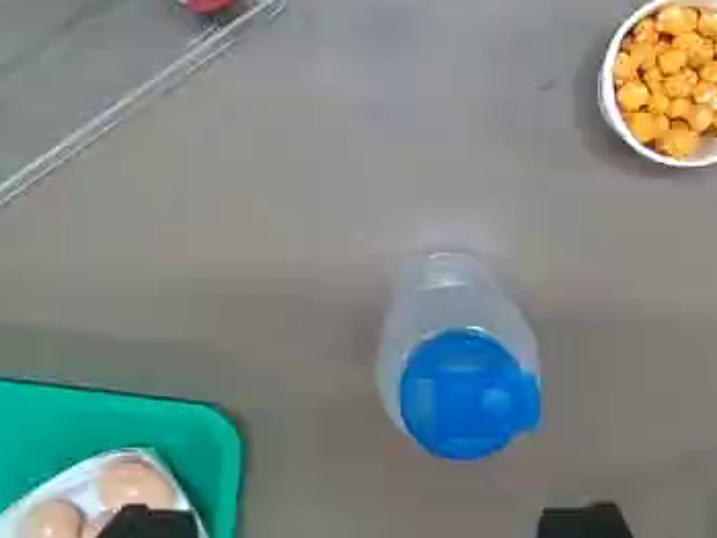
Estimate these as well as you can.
1. is point <116, 380> more distant from the lens than the blue cap
Yep
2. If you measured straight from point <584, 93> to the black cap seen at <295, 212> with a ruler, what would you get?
I don't see a black cap.
